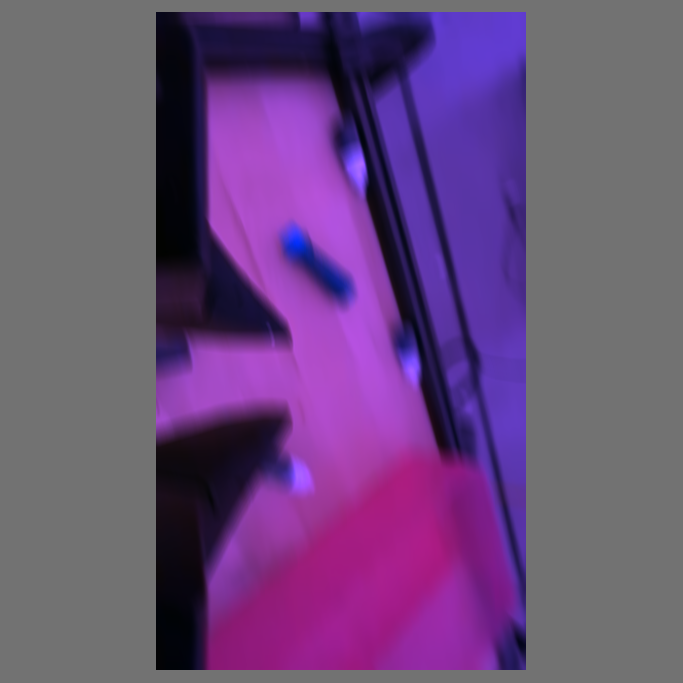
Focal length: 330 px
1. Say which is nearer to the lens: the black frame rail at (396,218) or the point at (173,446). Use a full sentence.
Between the black frame rail at (396,218) and the point at (173,446), the lens is nearest to the point at (173,446).
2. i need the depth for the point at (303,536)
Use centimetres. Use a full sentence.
The distance from the camera to the point at (303,536) comes out to 26.9 cm.
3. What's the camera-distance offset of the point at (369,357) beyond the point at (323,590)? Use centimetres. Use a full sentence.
In this image, the point at (369,357) is behind the point at (323,590) by roughly 7.5 cm.
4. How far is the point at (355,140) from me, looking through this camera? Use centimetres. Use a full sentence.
The point at (355,140) is at a depth of 25.7 cm.
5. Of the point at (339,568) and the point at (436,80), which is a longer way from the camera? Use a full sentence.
Out of the point at (339,568) and the point at (436,80), the one further from the camera is the point at (436,80).
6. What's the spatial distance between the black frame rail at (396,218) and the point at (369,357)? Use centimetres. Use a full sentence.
Measured point to point, the black frame rail at (396,218) and the point at (369,357) are 12.3 cm apart.
